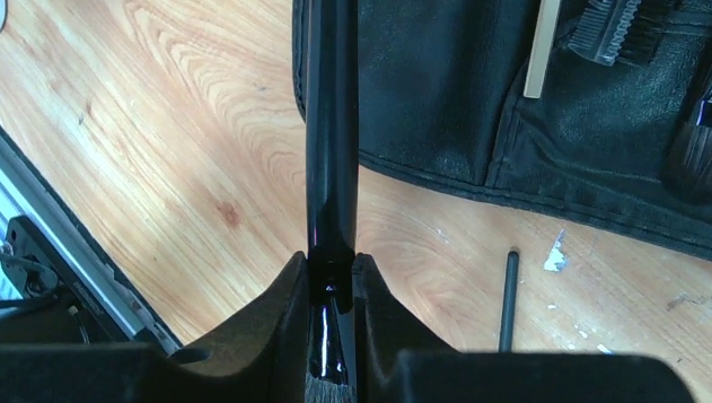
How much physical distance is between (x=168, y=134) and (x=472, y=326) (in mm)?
200

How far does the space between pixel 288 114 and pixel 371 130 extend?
0.164 ft

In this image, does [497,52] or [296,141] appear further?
[296,141]

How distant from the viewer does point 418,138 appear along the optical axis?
0.657ft

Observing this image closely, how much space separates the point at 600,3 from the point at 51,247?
41.1 centimetres

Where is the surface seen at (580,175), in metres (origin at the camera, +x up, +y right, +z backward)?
(0.009, 0.081, -0.174)

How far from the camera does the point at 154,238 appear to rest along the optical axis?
318 millimetres

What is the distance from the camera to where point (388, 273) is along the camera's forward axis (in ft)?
0.758

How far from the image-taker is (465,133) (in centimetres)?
19.0

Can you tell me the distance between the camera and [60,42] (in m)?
0.316

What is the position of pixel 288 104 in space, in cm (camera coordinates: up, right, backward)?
(4.7, -3.3, -23.6)

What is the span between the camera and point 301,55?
221 millimetres

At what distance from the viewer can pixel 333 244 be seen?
13.2 cm

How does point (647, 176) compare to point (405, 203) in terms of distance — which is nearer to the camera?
point (647, 176)

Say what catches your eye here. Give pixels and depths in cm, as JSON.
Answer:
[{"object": "black makeup brush", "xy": [331, 104], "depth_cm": 12.1}, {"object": "tan-handled stick", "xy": [550, 19], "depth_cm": 16.2}, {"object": "black roll-up case", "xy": [615, 70], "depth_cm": 15.8}, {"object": "spoolie", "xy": [621, 19], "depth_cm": 15.3}]

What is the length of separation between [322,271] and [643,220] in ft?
0.376

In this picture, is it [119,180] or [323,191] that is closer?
[323,191]

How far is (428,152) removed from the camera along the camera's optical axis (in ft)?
0.655
